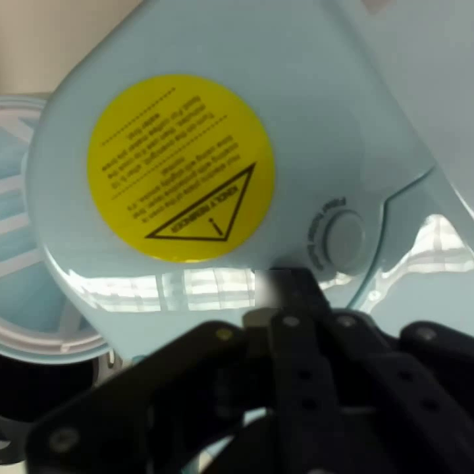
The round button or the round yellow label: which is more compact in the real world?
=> the round button
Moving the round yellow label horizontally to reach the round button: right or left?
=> right
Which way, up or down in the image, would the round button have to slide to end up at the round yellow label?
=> up
